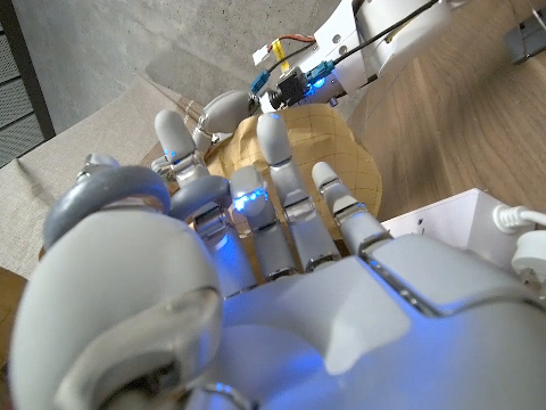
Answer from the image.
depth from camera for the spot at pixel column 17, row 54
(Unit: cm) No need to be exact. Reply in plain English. From where the picture was taken, the spot at pixel column 17, row 54 is about 114 cm away.
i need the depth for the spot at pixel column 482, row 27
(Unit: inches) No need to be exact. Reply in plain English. Along the camera's viewing axis, the spot at pixel column 482, row 27 is 16 in out.
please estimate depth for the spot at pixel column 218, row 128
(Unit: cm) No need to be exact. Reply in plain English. Along the camera's viewing axis, the spot at pixel column 218, row 128 is 30 cm out.
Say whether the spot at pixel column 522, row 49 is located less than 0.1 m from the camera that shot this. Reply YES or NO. NO.
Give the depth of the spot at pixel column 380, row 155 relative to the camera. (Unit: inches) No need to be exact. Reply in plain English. The camera is separated from the spot at pixel column 380, row 155 by 21 in.
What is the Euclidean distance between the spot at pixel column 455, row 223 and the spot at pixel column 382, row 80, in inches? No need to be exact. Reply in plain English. As the crow flies, the spot at pixel column 455, row 223 to the spot at pixel column 382, row 80 is 27 in.
